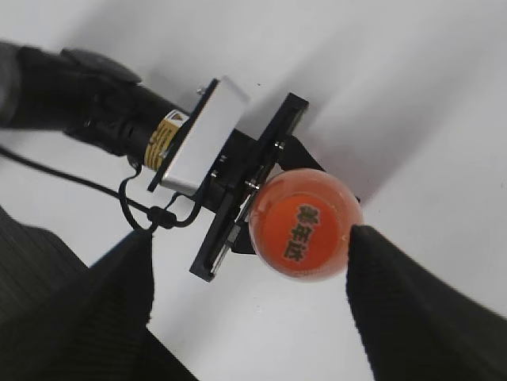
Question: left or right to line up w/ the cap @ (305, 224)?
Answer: Right.

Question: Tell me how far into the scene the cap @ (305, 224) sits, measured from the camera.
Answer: 14.5 cm.

